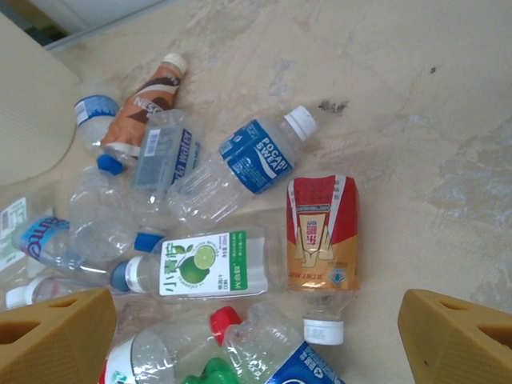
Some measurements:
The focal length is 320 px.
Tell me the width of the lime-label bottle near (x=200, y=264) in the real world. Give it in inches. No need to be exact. 2 inches
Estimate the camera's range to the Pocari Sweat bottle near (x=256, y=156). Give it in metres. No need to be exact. 0.28 metres
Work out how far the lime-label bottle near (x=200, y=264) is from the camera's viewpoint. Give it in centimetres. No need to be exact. 29 centimetres
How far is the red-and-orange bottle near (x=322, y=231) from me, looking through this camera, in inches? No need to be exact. 9 inches
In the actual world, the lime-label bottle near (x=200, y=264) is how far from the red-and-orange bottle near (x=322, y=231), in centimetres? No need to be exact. 12 centimetres
